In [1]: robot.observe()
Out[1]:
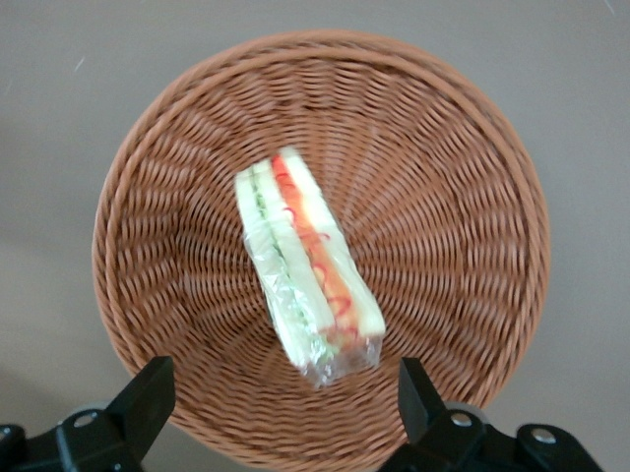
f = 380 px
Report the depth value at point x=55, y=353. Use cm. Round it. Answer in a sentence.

Point x=55, y=353 is at a depth of 31cm.

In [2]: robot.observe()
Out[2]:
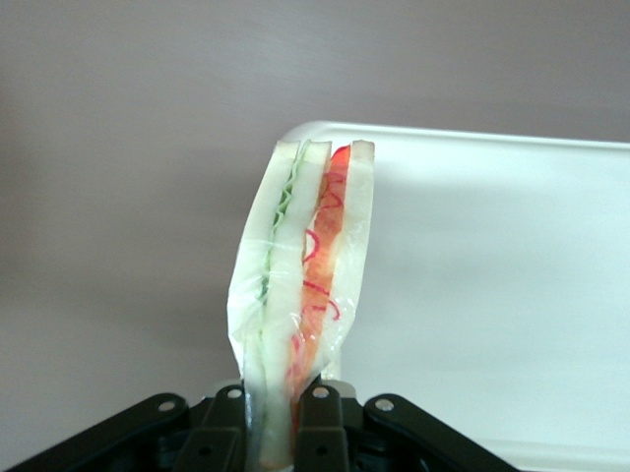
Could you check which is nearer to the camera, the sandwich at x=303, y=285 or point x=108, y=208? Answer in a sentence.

Out of the sandwich at x=303, y=285 and point x=108, y=208, closest to the camera is the sandwich at x=303, y=285.

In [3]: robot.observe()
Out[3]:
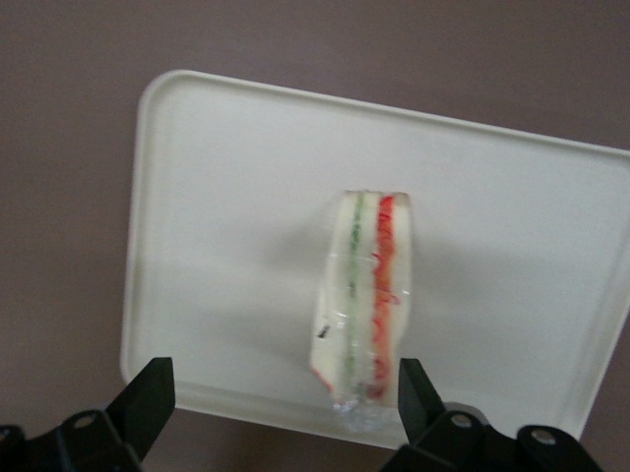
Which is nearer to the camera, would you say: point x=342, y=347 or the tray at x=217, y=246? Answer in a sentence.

Looking at point x=342, y=347 and the tray at x=217, y=246, what sits nearer the lens is point x=342, y=347.

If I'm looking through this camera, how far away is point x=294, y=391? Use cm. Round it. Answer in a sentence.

The distance between the lens and point x=294, y=391 is 32cm.

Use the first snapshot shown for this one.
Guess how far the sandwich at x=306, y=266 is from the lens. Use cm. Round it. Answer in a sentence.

In camera coordinates, the sandwich at x=306, y=266 has a depth of 19cm.

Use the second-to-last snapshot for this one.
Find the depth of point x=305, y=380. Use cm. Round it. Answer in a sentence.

The z-distance from the camera to point x=305, y=380 is 12cm.

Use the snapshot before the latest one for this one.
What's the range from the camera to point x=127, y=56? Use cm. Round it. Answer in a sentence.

The camera sees point x=127, y=56 at a depth of 24cm.

